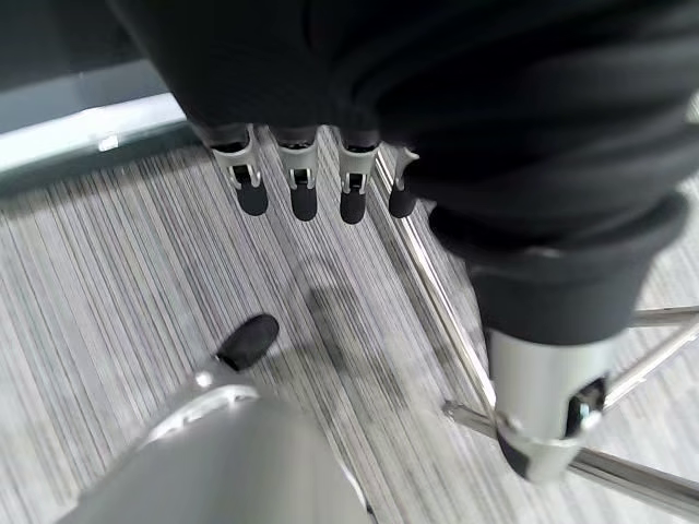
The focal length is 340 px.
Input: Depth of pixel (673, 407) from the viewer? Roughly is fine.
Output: 77 cm
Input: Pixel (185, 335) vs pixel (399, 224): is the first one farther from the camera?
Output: No
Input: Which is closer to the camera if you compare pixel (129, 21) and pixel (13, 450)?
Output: Pixel (129, 21)
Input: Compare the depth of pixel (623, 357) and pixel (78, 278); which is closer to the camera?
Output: Pixel (78, 278)
